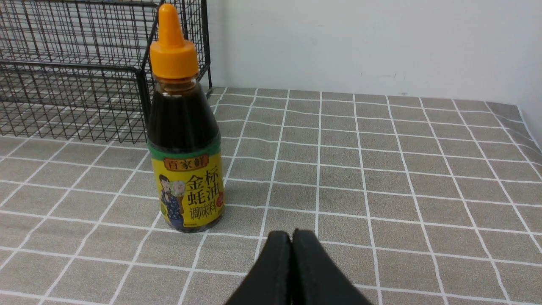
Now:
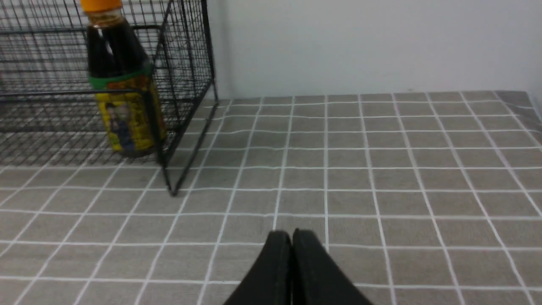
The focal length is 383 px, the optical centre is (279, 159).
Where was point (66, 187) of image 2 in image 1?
[53, 161]
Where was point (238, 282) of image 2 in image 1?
[227, 273]
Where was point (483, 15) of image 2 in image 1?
[484, 28]
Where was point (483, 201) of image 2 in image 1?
[472, 210]
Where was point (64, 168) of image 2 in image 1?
[51, 141]
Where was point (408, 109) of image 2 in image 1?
[401, 114]
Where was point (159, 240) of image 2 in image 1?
[147, 223]
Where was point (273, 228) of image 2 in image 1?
[263, 221]
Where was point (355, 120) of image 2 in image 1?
[349, 120]
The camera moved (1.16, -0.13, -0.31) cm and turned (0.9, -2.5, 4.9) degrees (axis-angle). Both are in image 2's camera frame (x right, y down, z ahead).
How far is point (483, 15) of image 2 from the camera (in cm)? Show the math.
In image 1: (484, 28)
Lens distortion: small
With the camera's turn undone = (484, 28) rotated by (-0.9, 2.5, -4.9) degrees = (493, 14)
Parallax in x = 493 - 483 = 10 px
Pixels from centre = 493 - 279 = 214 px
Depth = (focal length × move right - pixels from centre × move ahead) / parallax = (383 × 1.16 - 214 × (-0.31)) / 10 = (444.28 - (-66.34)) / 10 = 510.62 / 10 = 51.1 cm
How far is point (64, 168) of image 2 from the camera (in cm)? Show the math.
In image 1: (51, 141)
Lens distortion: small
With the camera's turn undone = (51, 141) rotated by (-0.9, 2.5, -4.9) degrees = (73, 166)
Parallax in x = 73 - 64 = 9 px, too small to triangulate
Estimated depth ≈ 45.8 cm
